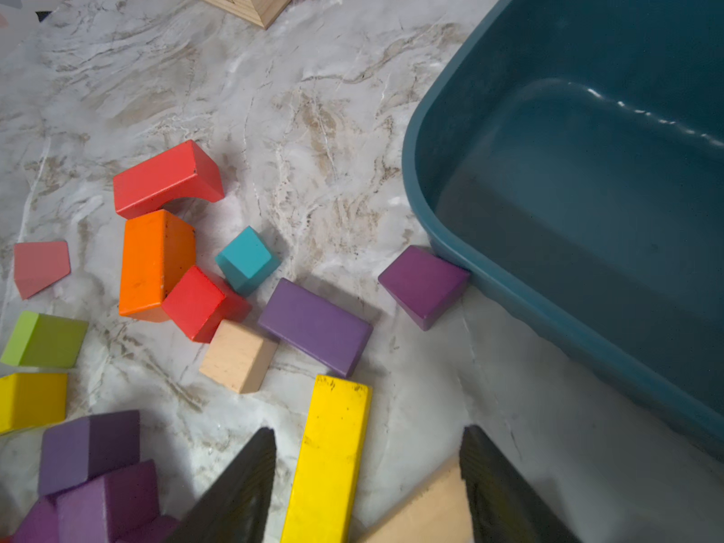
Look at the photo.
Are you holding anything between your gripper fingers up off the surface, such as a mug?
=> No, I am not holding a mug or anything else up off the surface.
The teal storage bin seen at (415, 197) from the purple bar seen at (316, 327), distance? Round it.
=> The real-world distance between the teal storage bin seen at (415, 197) and the purple bar seen at (316, 327) is approximately 9 cm.
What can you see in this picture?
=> I see colourful toy-like blocks scattered on a marble-patterned surface beside a dark teal bin, with my two dark gripper fingers at the bottom edge.
Looking at this photo, what's the depth of the purple bar seen at (316, 327)? Round it.
=> Along the camera's viewing axis, the purple bar seen at (316, 327) is 17 cm out.
